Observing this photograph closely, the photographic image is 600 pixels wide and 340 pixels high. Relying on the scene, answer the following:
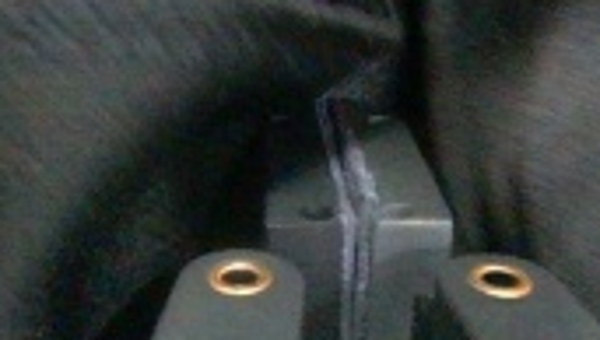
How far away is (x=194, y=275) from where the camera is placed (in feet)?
0.258

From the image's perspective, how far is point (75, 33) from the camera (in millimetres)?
93

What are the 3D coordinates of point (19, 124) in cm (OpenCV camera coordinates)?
(-3.4, -0.5, 9.1)

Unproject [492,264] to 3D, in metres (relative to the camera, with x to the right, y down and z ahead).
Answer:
(0.021, 0.010, 0.082)

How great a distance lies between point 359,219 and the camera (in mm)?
91

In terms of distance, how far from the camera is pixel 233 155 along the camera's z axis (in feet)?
0.387

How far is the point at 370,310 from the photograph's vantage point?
0.300ft

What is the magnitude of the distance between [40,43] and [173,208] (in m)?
0.031

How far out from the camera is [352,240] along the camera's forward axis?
91 mm

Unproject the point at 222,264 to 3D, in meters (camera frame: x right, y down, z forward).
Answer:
(-0.008, 0.010, 0.080)

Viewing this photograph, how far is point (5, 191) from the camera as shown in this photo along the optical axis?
91mm

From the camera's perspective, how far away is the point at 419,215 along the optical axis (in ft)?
0.293

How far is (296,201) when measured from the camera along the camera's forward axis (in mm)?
93
